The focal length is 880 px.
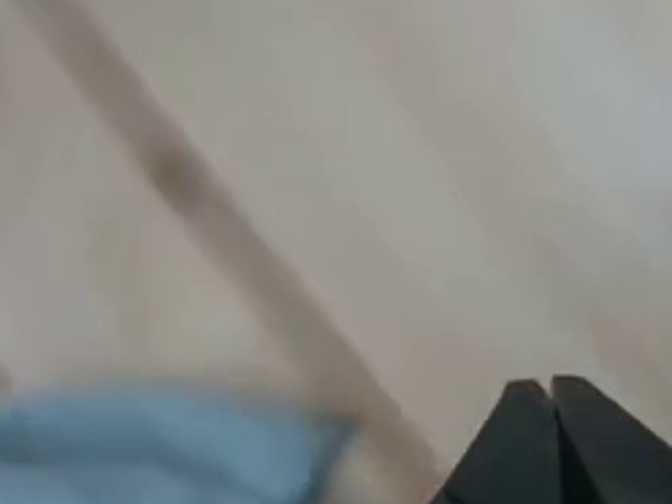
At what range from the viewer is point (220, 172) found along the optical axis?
28.0 cm

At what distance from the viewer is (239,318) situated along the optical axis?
12.49 inches

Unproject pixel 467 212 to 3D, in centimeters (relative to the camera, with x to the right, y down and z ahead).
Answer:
(4.5, -1.3, 29.8)

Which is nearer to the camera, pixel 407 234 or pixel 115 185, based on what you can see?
pixel 407 234

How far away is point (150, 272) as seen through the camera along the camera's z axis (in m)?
0.326

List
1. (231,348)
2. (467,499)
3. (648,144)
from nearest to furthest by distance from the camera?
1. (467,499)
2. (648,144)
3. (231,348)

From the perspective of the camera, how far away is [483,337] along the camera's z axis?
0.965ft

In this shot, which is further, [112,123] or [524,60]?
[112,123]

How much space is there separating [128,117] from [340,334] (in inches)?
4.46

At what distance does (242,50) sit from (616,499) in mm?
238

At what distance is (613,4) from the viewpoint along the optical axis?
0.947 feet

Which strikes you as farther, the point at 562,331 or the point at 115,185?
the point at 115,185

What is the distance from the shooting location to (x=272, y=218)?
0.287 meters

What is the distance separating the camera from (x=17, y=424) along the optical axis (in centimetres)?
31.3

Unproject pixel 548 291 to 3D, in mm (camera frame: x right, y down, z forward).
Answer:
(72, 13, 290)

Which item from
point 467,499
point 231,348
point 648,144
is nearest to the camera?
point 467,499

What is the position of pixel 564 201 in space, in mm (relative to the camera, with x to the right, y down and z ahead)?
(78, -17, 290)

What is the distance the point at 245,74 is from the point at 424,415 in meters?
0.127

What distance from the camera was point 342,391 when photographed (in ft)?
1.006

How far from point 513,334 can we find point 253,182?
9.9 centimetres

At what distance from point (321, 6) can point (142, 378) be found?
145 millimetres

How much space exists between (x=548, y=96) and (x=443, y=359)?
9.6 cm

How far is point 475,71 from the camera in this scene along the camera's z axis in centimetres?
29.9
